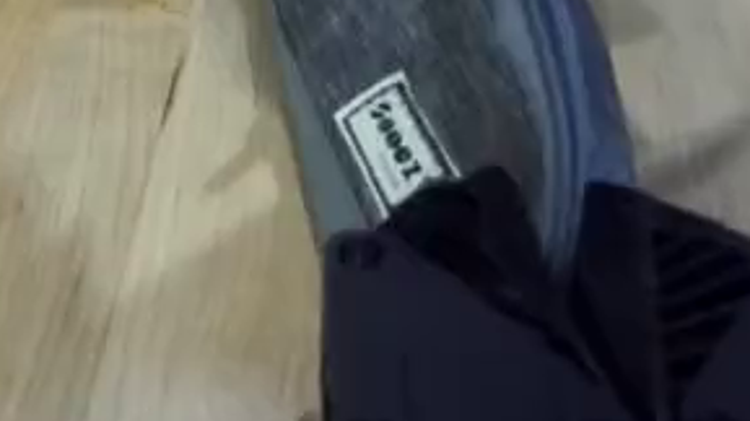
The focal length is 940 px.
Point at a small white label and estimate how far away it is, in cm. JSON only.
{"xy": [403, 162], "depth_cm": 22.0}
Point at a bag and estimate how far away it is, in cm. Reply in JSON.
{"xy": [437, 37], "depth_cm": 22.0}
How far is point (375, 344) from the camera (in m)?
0.124
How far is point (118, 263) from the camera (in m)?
0.250
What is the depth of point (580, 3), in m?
0.200
